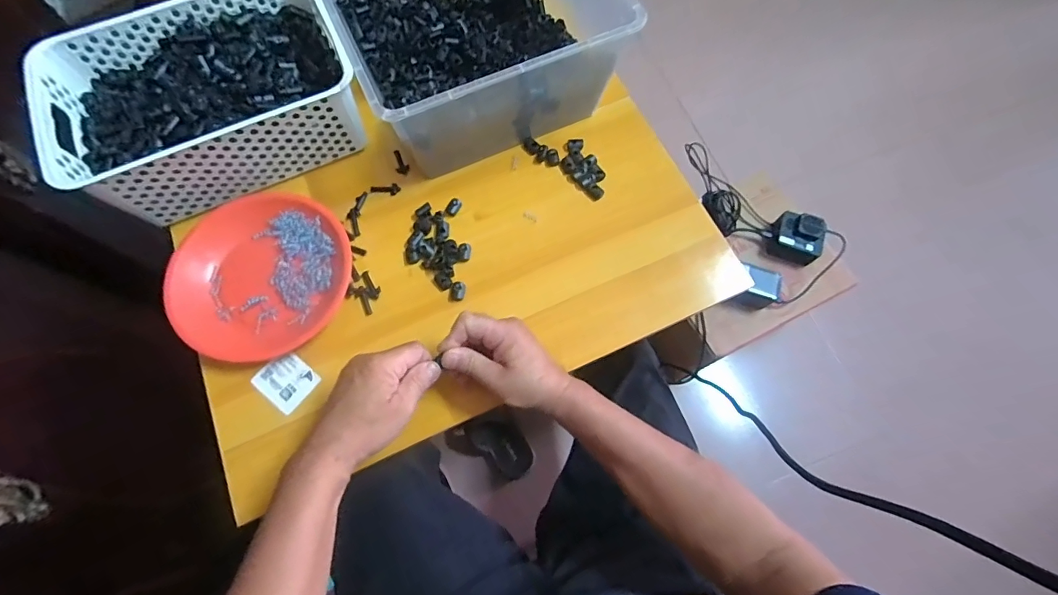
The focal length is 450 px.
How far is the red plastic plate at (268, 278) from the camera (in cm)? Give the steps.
Edges: (164, 277), (351, 277)
True span: about 20.7 cm
Span in the image = 351 - 164 = 187 px
Depth = focal length * true span / span in the image = 450 * 20.7 / 187 = 49.8 cm
